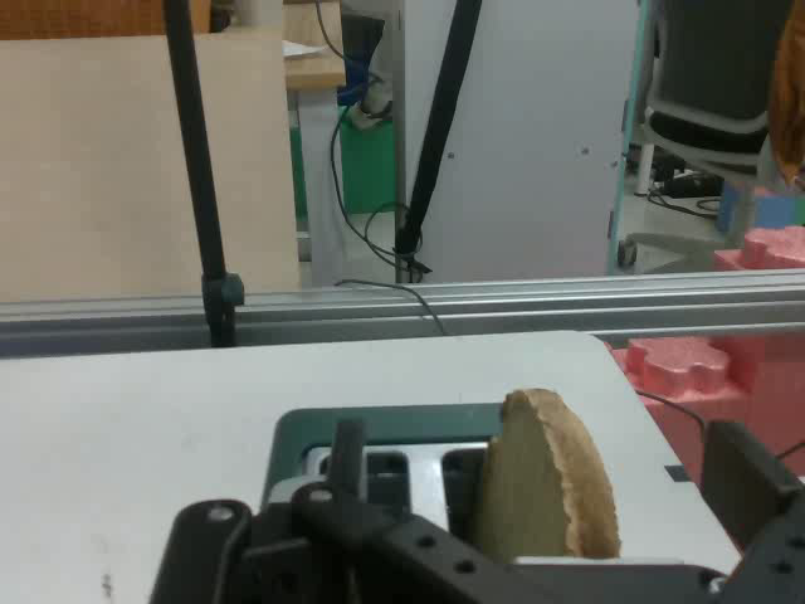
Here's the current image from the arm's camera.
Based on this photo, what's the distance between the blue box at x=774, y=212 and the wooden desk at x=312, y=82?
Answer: 156.3 cm
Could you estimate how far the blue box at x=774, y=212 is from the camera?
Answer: 203.7 cm
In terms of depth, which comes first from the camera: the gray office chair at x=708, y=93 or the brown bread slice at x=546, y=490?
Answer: the brown bread slice
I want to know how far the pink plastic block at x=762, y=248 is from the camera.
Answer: 104.1 cm
